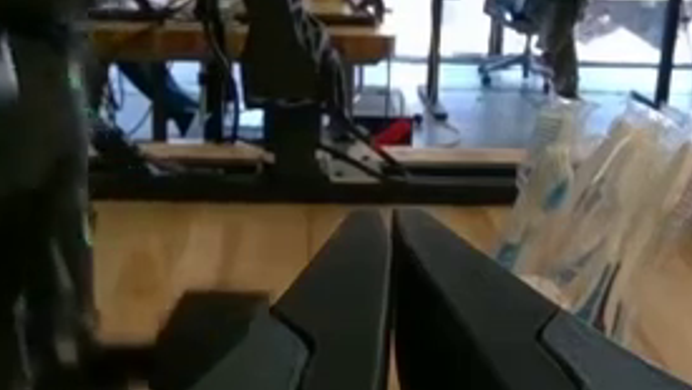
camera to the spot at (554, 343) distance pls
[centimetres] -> 7.1
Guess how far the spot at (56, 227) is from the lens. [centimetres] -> 28.0
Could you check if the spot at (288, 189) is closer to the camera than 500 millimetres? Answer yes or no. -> no
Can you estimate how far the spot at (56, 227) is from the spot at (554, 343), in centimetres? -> 23.9
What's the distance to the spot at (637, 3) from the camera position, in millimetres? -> 4046
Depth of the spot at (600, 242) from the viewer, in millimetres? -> 346
